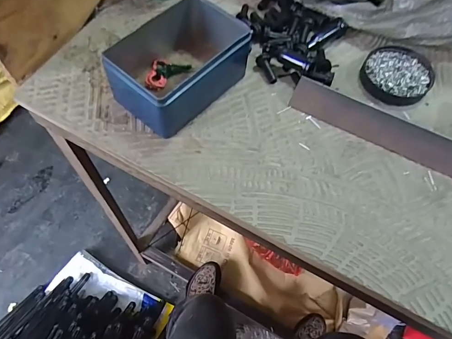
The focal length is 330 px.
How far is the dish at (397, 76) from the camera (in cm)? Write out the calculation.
Opposite edges: (359, 76), (435, 76)
Physical size ≈ 9.6 cm
Size in the image = 435 - 359 = 76 px
Distance = focal length × physical size / size in the image = 330 × 9.6 / 76 = 41.7 cm
